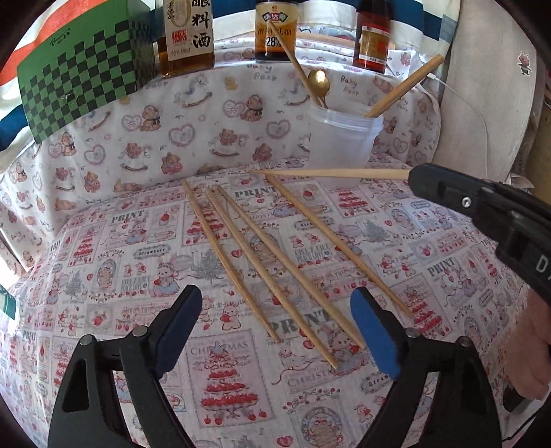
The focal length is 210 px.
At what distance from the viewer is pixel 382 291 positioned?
0.553ft

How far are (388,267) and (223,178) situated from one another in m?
0.23

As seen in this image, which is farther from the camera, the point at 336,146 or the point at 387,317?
the point at 336,146

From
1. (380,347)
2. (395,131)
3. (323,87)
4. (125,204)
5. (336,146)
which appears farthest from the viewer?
(395,131)

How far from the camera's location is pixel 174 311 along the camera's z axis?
80 millimetres

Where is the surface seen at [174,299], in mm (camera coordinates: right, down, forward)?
(-86, 60, 161)

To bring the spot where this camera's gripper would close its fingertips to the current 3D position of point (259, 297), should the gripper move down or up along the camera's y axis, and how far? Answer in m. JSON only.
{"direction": "down", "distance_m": 0.020}

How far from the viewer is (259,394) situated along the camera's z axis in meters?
0.11

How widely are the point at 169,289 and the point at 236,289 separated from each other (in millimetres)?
61

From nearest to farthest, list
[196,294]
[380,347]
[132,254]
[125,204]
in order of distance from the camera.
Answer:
[380,347] < [196,294] < [132,254] < [125,204]

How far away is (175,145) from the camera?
0.796 ft

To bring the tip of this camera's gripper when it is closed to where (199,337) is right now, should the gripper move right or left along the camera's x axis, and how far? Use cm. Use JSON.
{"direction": "left", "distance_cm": 5.7}

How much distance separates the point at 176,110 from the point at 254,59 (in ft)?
0.48

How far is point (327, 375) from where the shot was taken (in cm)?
12.3

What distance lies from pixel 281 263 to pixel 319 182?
139mm

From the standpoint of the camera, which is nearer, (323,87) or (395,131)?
(323,87)

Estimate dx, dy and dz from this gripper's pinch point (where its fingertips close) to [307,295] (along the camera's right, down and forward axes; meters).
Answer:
(0.027, 0.019, 0.038)

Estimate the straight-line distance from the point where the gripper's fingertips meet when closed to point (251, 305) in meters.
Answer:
0.04

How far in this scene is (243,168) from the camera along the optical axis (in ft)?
0.98

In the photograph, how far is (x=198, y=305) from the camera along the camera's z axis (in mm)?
99

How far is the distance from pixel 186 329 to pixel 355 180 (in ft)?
0.86

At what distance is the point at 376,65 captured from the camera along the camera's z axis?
0.25 metres

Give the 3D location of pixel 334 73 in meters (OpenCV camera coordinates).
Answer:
(0.084, -0.218, 0.228)

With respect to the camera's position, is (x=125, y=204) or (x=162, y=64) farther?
(x=125, y=204)

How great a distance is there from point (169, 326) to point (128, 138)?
10.07 inches

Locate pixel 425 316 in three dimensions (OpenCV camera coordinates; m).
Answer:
(0.140, 0.080, 0.147)

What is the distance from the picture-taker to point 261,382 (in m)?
0.12
